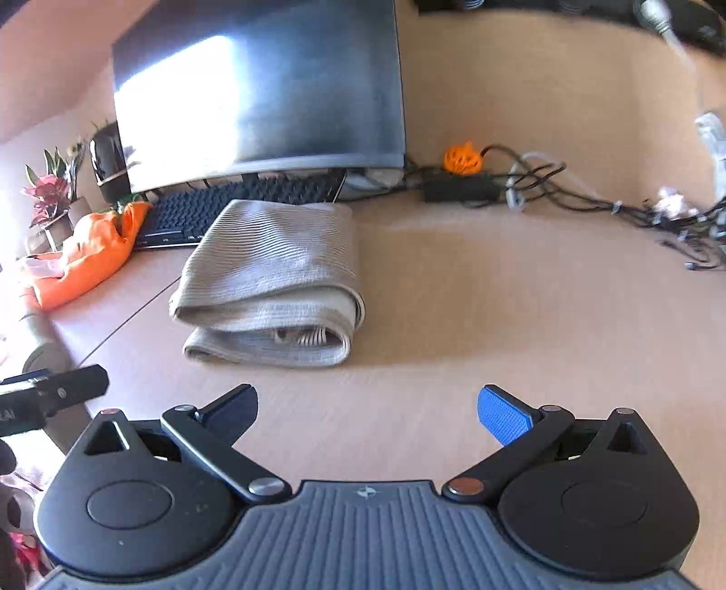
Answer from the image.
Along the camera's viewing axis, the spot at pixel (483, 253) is 331 mm out.
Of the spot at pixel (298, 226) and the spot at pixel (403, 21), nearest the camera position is the spot at pixel (298, 226).
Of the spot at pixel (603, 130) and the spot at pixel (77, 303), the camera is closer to the spot at pixel (603, 130).
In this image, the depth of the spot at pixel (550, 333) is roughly 223 mm.
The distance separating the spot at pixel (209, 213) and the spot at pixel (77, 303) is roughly 279 mm.
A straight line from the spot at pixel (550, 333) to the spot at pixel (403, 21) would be 494 mm long.
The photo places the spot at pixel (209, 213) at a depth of 469 mm.
